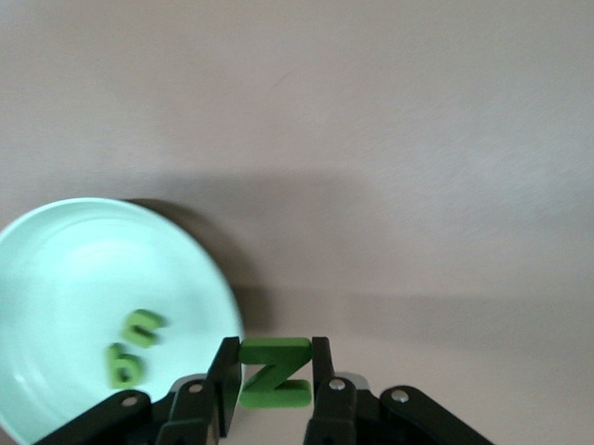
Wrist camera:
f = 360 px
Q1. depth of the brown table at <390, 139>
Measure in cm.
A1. Around 23.2cm

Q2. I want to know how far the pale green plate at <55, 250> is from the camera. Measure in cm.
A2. Around 25.8cm

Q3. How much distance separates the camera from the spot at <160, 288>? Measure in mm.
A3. Around 255mm

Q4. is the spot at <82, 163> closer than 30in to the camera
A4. Yes

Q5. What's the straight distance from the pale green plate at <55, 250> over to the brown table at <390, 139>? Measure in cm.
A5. Around 24.8cm

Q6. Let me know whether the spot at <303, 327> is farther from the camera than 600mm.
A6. No

